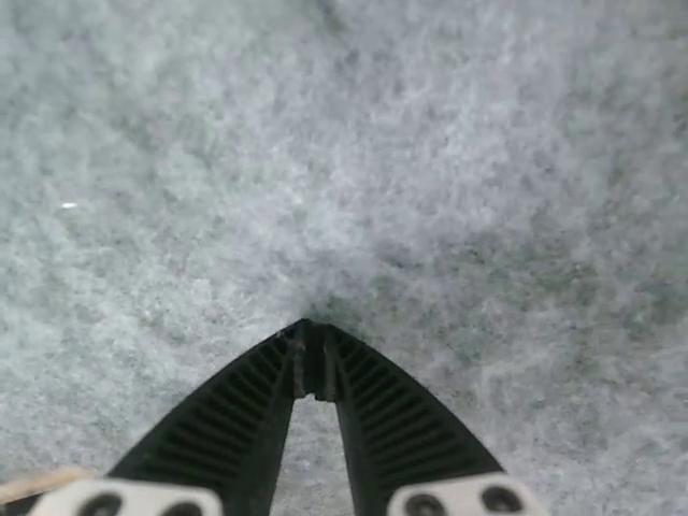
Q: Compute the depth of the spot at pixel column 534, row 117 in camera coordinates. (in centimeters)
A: 10.1 cm
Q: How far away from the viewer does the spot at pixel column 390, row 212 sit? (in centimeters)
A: 11.0 cm
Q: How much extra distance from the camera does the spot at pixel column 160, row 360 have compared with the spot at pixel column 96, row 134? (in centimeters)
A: 2.4 cm
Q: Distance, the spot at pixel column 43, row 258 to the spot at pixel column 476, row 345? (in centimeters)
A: 10.8 cm
